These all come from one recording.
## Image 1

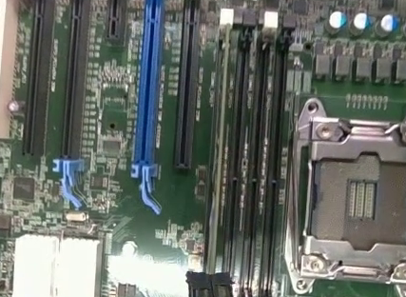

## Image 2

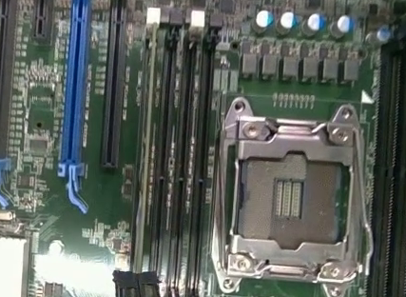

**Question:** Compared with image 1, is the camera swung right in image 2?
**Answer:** Yes.

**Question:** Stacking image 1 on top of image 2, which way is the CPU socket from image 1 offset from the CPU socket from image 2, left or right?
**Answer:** Right.

